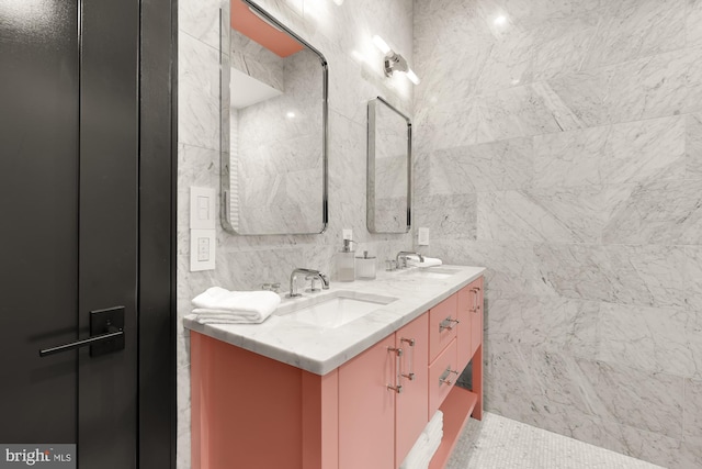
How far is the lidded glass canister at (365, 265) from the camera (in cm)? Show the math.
Endpoints: (365, 250), (365, 280)
Physical size ≈ 14.9 cm
Apparent size = 280 - 250 = 30 px
Focal length ≈ 320 px
Distance = focal length · physical size / apparent size = 320 · 14.9 / 30 = 158.9 cm
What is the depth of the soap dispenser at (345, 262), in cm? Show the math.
Endpoints: (345, 238), (345, 282)
Physical size ≈ 20.5 cm
Apparent size = 282 - 238 = 44 px
Distance = focal length · physical size / apparent size = 320 · 20.5 / 44 = 149.1 cm
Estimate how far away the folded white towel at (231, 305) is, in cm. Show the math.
Endpoints: (191, 301), (281, 302)
Physical size ≈ 24.7 cm
Apparent size = √((281 - 191)² + (302 - 301)²) = 90 px
Distance = focal length · physical size / apparent size = 320 · 24.7 / 90 = 87.8 cm
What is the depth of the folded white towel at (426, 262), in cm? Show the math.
Endpoints: (406, 261), (442, 262)
Physical size ≈ 23.1 cm
Apparent size = √((442 - 406)² + (262 - 261)²) = 36 px
Distance = focal length · physical size / apparent size = 320 · 23.1 / 36 = 205.3 cm
